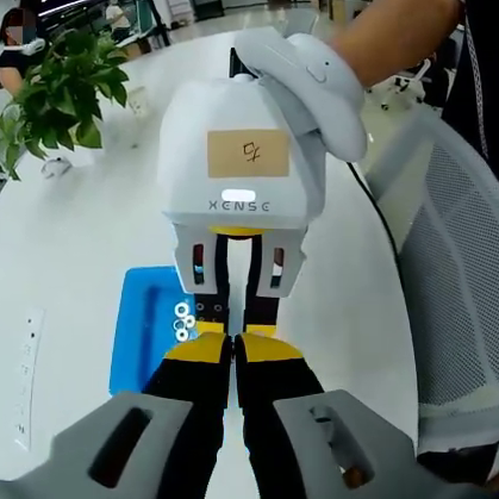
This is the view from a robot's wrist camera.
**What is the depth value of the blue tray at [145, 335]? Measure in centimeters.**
Around 29.5 centimeters

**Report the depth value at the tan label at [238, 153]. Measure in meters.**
Around 0.078 meters

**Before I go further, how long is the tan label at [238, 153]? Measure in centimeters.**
Around 2.6 centimeters

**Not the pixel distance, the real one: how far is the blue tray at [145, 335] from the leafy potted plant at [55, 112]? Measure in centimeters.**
Around 46.7 centimeters

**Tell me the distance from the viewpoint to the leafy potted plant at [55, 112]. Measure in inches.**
Around 15.6 inches

